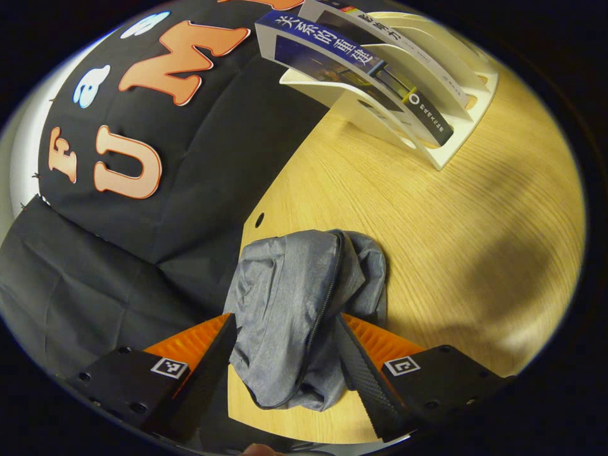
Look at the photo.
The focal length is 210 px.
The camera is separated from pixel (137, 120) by 41.1 cm.
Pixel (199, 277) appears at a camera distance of 96.1 cm.
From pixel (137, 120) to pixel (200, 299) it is 101.2 cm.
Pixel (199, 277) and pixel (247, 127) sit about 87.4 cm from each other.
